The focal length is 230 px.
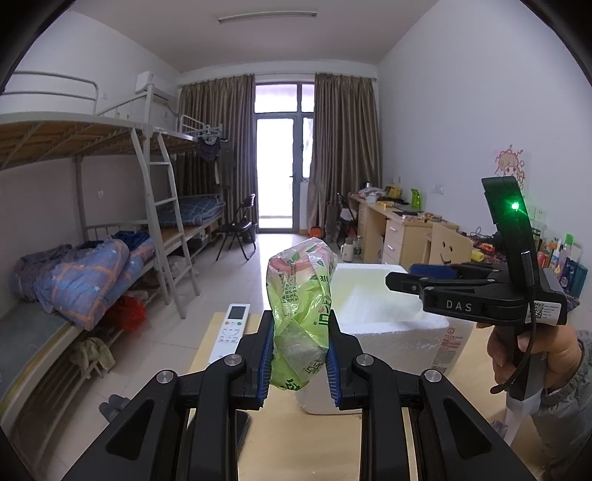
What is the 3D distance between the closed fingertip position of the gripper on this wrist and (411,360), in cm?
17.7

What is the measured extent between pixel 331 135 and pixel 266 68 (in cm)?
162.8

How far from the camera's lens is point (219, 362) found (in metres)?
0.076

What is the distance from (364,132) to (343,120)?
1.245 feet

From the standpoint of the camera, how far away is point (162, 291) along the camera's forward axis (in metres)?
1.695

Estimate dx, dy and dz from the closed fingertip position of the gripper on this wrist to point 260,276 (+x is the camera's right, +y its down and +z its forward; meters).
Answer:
(-0.380, 0.164, 2.178)

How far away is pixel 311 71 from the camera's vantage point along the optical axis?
276.9 centimetres

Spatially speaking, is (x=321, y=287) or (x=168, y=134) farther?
(x=168, y=134)

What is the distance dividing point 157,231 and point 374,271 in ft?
4.959

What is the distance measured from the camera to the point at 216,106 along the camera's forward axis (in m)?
2.890

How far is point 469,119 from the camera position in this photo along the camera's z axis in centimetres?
115.6

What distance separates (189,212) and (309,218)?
1.822 m

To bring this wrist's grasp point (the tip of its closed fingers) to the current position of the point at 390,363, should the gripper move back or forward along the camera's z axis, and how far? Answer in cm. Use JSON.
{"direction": "forward", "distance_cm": 8.7}

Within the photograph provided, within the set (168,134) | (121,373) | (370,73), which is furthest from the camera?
(370,73)

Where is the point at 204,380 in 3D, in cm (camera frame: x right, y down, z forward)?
(-3.2, 4.2, 6.5)

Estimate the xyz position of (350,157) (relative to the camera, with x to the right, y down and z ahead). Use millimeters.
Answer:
(816, -1546, 3236)

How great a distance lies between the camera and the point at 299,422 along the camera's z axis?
0.826 ft

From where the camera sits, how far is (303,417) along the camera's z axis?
26.0 centimetres

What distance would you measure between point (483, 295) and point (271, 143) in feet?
12.373

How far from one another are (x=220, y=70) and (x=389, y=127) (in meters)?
2.915

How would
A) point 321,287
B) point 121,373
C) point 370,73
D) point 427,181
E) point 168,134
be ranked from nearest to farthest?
1. point 321,287
2. point 121,373
3. point 168,134
4. point 427,181
5. point 370,73

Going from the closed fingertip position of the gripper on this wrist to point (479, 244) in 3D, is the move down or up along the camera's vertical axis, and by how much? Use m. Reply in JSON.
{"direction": "up", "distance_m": 0.111}

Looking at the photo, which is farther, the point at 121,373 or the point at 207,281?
the point at 207,281

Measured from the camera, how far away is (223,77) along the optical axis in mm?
2738

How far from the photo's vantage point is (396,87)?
2.277 metres

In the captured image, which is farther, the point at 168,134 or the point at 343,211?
the point at 343,211

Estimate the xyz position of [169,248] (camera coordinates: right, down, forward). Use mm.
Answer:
(-1083, -76, 1704)
